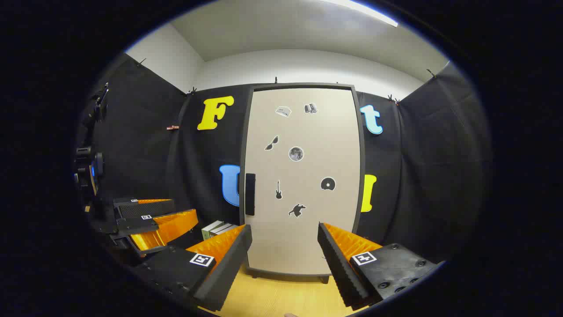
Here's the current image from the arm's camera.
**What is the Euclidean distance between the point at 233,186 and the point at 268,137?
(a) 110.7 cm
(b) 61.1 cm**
b

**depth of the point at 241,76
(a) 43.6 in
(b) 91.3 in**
a

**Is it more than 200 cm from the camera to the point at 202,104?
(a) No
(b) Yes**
a

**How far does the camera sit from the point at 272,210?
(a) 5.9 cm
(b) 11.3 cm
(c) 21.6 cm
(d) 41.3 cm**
d

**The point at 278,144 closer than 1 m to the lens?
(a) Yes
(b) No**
a

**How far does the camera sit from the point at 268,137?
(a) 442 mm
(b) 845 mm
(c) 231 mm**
a

